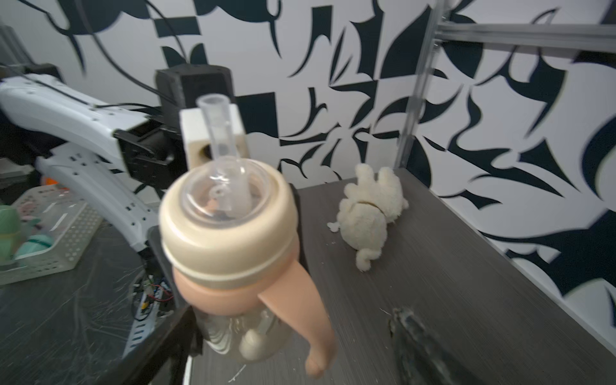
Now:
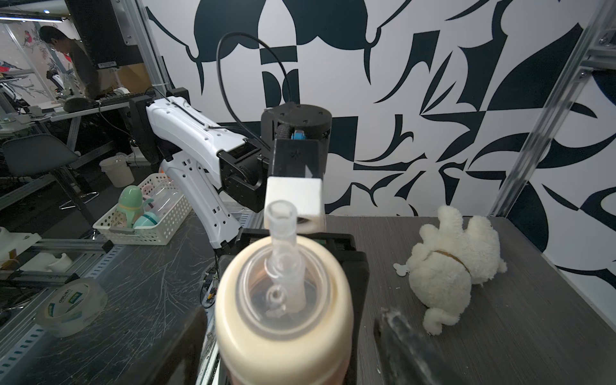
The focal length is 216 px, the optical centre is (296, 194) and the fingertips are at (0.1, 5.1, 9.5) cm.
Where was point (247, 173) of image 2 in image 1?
[155, 149]
